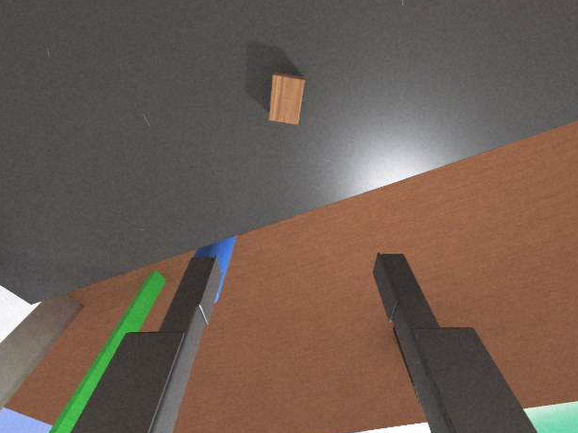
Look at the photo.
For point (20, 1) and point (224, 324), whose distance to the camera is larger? point (224, 324)
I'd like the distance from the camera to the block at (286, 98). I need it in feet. 1.1
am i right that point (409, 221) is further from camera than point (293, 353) No.
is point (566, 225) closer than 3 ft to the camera No.
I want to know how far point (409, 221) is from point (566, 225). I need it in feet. 3.2
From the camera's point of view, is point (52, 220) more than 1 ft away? Yes.
